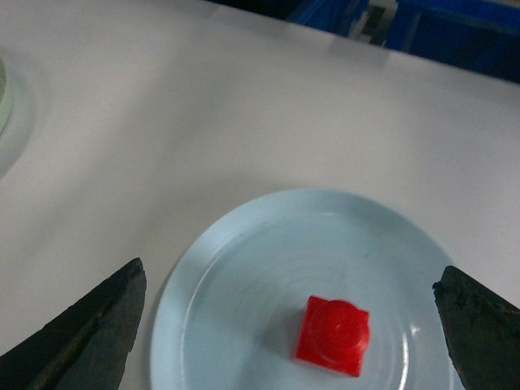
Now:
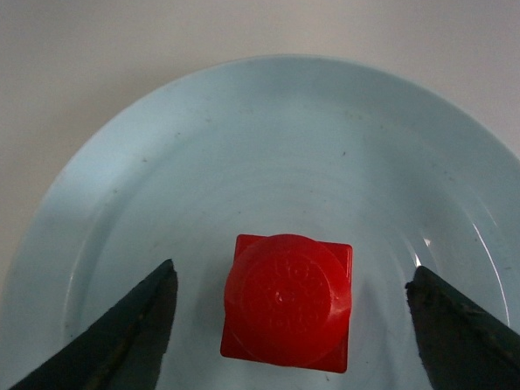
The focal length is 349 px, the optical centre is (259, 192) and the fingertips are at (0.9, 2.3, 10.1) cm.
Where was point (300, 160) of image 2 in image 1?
[339, 254]
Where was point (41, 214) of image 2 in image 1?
[184, 261]
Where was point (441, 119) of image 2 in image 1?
[427, 246]
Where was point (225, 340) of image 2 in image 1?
[299, 350]
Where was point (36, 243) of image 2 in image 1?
[178, 278]
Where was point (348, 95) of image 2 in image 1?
[373, 220]
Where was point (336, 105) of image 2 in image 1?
[364, 224]
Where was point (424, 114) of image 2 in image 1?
[417, 241]
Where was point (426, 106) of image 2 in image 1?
[419, 236]
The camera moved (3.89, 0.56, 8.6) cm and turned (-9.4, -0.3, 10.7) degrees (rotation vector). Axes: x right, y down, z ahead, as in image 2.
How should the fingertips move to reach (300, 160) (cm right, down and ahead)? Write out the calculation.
Same point in image 1: (339, 254)
Lens distortion: small
With the camera's turn undone = (339, 254) rotated by (9.4, 0.3, -10.7) degrees = (345, 181)
Parallax in x = 345 - 300 = 45 px
Pixels from centre = 345 - 259 = 86 px
Depth = (focal length × move right - pixels from centre × move ahead) / parallax = (349 × 3.89 - 86 × 8.6) / 45 = (1357.61 - 739.6) / 45 = 618.01 / 45 = 13.7 cm
Right of the camera = (x - centre x) × depth / focal length = (300 - 259) × 13.7 / 349 = 1.6 cm
Down from the camera = (y - centre y) × depth / focal length = (160 - 192) × 13.7 / 349 = -1.3 cm
Offset = (right, down, depth) - fingertips = (1.6, -1.3, 13.7) - (0.9, 2.3, 10.1) = (0.7, -3.6, 3.6) cm
Would the fingertips close on that exact spot? no
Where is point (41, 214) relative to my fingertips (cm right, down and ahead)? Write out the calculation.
Same point in image 1: (184, 261)
Lens distortion: small
With the camera's turn undone = (184, 261) rotated by (9.4, 0.3, -10.7) degrees = (196, 215)
Parallax in x = 196 - 41 = 155 px
Pixels from centre = 196 - 259 = -63 px
Depth = (focal length × move right - pixels from centre × move ahead) / parallax = (349 × 3.89 - (-63) × 8.6) / 155 = (1357.61 - (-541.8)) / 155 = 1899.41 / 155 = 12.3 cm
Right of the camera = (x - centre x) × depth / focal length = (41 - 259) × 12.3 / 349 = -7.7 cm
Down from the camera = (y - centre y) × depth / focal length = (214 - 192) × 12.3 / 349 = 0.8 cm
Offset = (right, down, depth) - fingertips = (-7.7, 0.8, 12.3) - (0.9, 2.3, 10.1) = (-8.6, -1.5, 2.2) cm
Would the fingertips close on that exact spot? no
